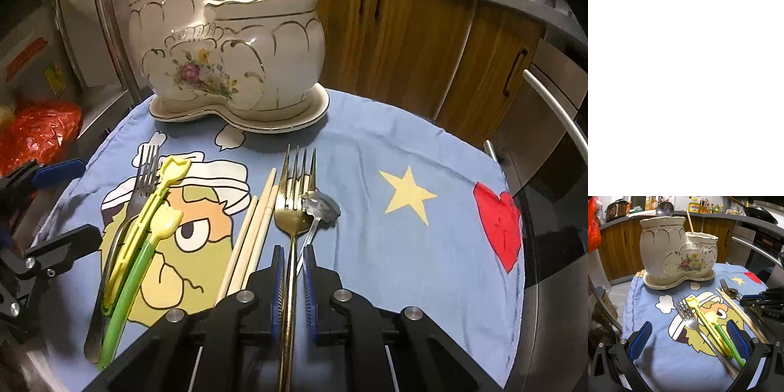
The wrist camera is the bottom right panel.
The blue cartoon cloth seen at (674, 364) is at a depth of 0.10 meters.
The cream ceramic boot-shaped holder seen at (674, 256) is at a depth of 0.15 meters.
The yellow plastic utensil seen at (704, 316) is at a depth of 0.16 meters.
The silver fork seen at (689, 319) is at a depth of 0.16 meters.
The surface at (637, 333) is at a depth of 0.08 meters.
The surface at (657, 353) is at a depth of 0.11 meters.
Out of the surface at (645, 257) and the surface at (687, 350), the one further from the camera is the surface at (645, 257).
